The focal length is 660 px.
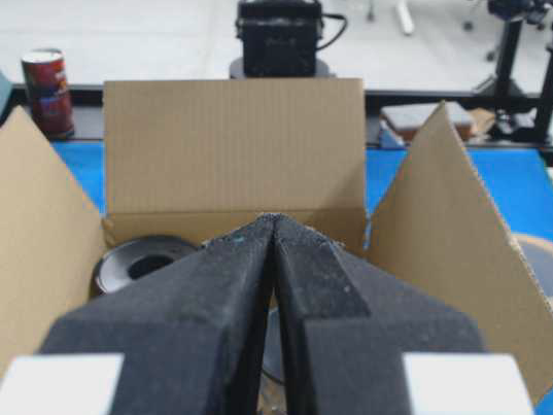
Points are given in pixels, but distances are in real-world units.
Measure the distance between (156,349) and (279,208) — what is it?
1.474 ft

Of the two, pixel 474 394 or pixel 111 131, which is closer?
pixel 474 394

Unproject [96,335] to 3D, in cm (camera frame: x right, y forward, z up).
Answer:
(-2.0, 7.4, -1.4)

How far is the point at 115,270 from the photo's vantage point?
0.483 meters

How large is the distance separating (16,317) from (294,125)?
9.79 inches

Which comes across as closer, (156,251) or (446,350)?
(446,350)

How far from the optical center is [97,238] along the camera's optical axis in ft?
1.677

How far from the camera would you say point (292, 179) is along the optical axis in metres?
0.518

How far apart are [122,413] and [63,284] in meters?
0.401

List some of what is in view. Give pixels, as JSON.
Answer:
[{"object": "red can", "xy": [46, 91]}]

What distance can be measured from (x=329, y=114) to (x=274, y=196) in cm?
7.7

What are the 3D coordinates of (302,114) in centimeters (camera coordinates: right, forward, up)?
(2.0, 51.2, 7.2)

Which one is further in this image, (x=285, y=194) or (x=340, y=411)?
(x=285, y=194)

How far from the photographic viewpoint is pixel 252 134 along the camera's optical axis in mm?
513

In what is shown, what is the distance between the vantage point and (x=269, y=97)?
0.510 meters

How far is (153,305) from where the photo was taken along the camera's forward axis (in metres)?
0.083

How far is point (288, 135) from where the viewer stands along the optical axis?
514 mm

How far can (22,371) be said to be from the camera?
0.069 m
